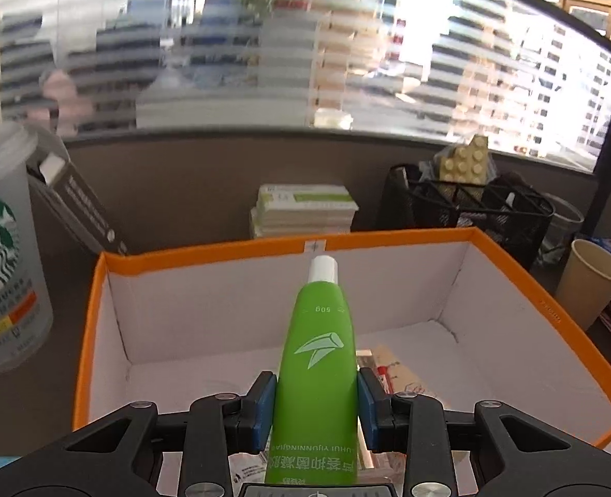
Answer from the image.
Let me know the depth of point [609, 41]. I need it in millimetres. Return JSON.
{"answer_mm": 364}
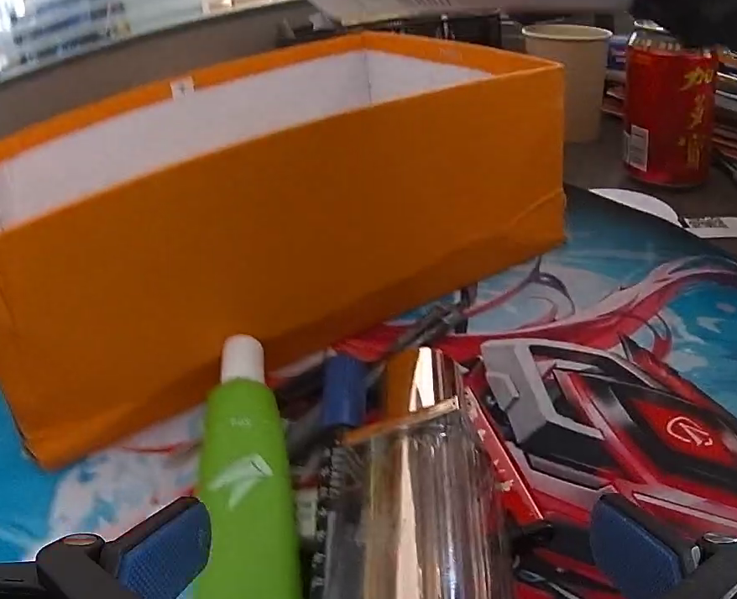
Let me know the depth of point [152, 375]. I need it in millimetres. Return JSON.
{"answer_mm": 237}
